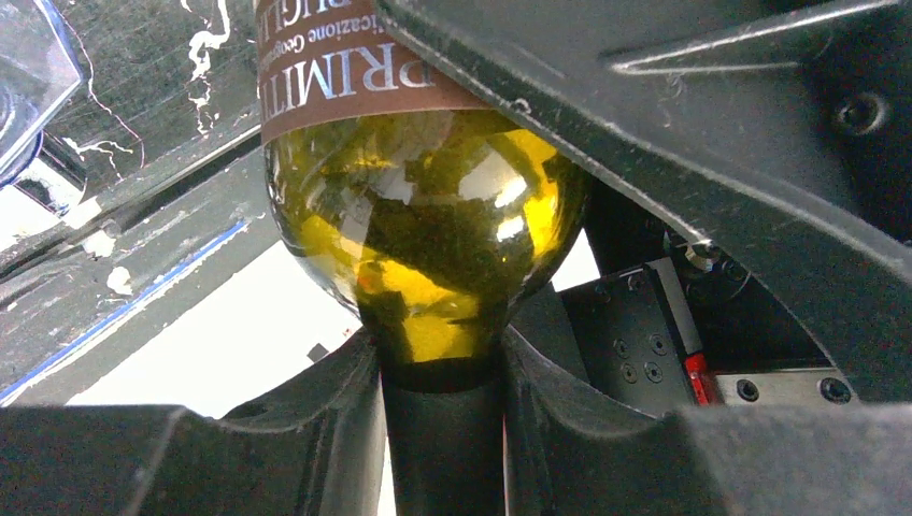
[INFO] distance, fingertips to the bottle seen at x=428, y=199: 3.1 in
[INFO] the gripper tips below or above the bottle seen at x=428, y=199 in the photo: below
